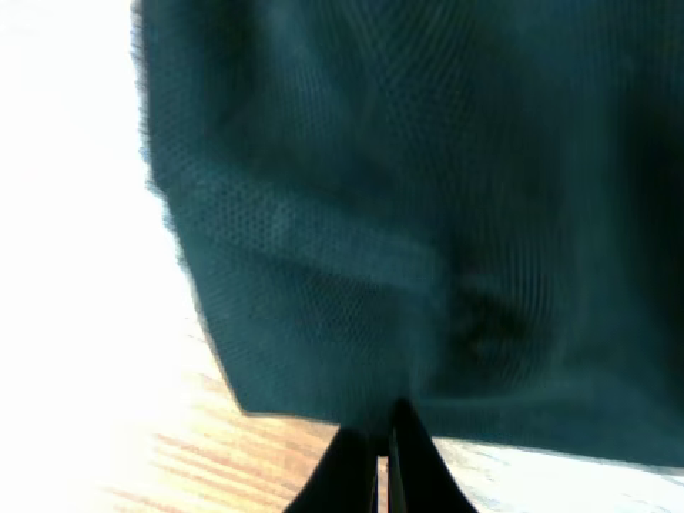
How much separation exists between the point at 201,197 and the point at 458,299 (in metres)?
0.05

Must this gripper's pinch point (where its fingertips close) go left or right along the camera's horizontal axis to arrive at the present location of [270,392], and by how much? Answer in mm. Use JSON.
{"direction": "left", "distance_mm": 24}

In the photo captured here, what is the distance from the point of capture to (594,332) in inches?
3.72

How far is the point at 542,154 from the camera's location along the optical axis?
0.271 feet

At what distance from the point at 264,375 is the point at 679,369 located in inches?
3.70

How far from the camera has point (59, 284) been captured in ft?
0.32

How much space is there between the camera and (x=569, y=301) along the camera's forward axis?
0.09 meters

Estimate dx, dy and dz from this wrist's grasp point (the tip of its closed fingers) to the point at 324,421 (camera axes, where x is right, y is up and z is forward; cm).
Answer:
(-1.2, -0.5, 1.5)

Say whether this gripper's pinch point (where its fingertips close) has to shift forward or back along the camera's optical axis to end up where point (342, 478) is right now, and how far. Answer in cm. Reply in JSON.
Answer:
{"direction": "back", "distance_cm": 3.2}

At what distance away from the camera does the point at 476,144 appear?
81mm

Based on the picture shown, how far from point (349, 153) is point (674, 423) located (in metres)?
0.10

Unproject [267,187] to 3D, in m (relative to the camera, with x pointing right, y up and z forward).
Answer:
(-0.013, 0.013, 0.086)

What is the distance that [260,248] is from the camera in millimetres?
89

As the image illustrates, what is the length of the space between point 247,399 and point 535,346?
0.07 metres

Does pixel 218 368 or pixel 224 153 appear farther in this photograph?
pixel 218 368

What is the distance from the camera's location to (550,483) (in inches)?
4.57

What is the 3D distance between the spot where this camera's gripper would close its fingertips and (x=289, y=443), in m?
0.03

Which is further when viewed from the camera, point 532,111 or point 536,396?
point 536,396

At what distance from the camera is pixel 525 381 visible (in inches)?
3.95

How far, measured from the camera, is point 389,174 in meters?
0.09

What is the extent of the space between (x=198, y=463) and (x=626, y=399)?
106 millimetres

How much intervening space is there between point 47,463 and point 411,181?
117 mm

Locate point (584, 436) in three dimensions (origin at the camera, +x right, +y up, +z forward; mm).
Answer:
(60, -45, 108)

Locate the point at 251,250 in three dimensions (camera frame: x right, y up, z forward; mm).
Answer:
(-17, 1, 90)
